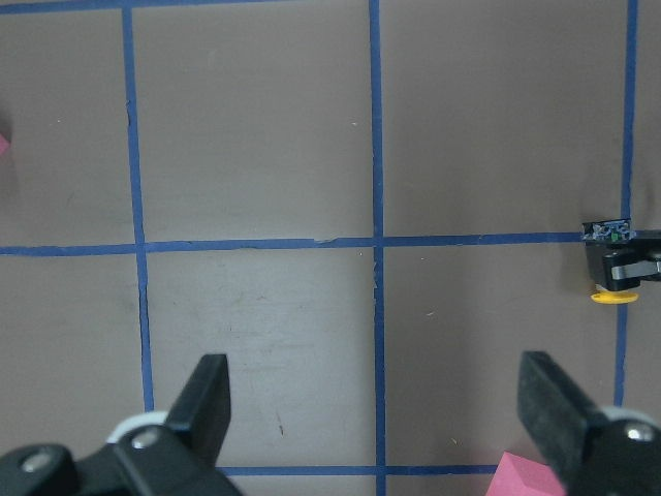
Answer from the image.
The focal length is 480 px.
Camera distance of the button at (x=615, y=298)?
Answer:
45.3 centimetres
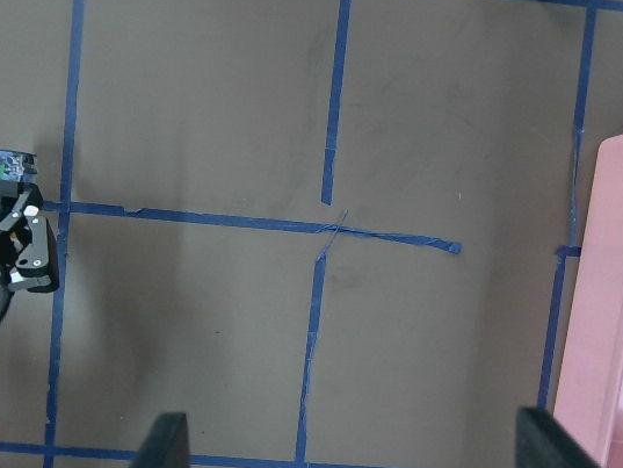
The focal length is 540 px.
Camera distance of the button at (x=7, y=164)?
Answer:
43.4 centimetres
